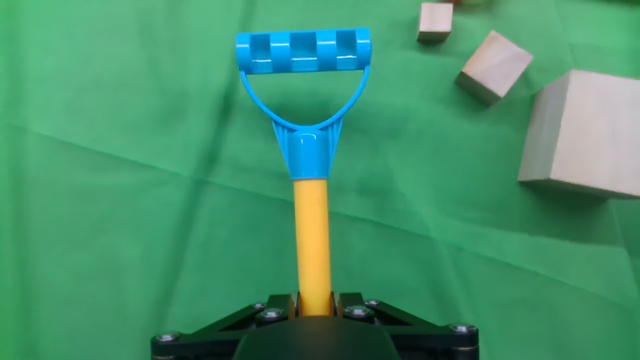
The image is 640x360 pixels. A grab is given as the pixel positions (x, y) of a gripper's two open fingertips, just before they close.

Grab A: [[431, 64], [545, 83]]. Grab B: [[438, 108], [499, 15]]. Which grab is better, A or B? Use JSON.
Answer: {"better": "B", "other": "blocked"}

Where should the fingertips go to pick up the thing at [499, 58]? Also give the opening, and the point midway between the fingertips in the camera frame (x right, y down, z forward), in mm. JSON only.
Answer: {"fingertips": [[437, 102], [538, 44]], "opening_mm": 74, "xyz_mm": [108, -67, 297]}

